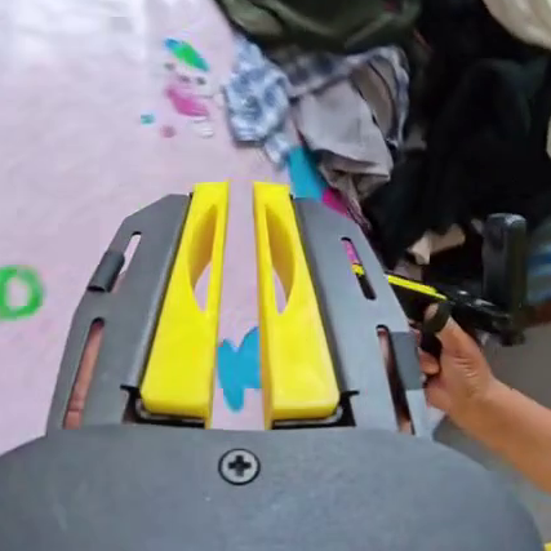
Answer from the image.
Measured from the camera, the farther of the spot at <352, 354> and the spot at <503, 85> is the spot at <503, 85>.
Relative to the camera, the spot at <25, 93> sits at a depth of 19.8 cm.
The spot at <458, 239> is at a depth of 62.3 cm.
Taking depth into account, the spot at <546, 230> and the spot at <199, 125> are 104.2 cm apart.
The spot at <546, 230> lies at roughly 90.0 cm from the camera.
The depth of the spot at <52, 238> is 20.7 cm.
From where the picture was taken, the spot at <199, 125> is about 32.0 cm away.
